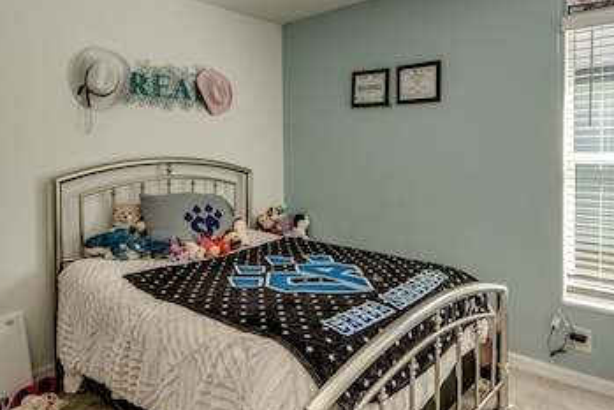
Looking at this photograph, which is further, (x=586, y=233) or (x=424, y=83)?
(x=424, y=83)

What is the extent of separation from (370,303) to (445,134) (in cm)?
156

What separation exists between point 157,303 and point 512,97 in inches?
89.4

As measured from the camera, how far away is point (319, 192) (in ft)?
12.8

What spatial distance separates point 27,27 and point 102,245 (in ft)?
4.35

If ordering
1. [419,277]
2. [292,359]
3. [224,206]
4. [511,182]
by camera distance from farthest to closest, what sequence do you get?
[224,206]
[511,182]
[419,277]
[292,359]

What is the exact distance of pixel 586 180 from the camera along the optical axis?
2474 millimetres

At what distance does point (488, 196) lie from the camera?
2.83 metres

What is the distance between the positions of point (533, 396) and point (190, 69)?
3104 mm

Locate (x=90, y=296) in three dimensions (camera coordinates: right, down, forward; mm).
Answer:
(-1069, 446, 2390)

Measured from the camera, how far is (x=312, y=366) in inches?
58.1

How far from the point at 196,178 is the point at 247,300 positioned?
1763 millimetres

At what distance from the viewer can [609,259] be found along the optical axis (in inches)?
96.0

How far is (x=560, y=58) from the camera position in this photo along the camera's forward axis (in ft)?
8.02

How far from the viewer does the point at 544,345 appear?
2676mm

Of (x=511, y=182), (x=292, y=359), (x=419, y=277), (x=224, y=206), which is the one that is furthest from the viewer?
(x=224, y=206)

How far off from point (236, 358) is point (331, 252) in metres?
1.38

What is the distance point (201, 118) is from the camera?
11.6 ft

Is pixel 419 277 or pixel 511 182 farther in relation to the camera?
pixel 511 182

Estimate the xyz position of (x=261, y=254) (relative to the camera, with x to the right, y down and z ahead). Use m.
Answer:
(-0.28, 0.30, 2.92)

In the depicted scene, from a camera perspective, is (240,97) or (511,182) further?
(240,97)

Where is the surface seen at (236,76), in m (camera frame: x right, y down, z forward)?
(-0.57, -1.07, 3.74)

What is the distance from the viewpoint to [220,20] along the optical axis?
3581 mm
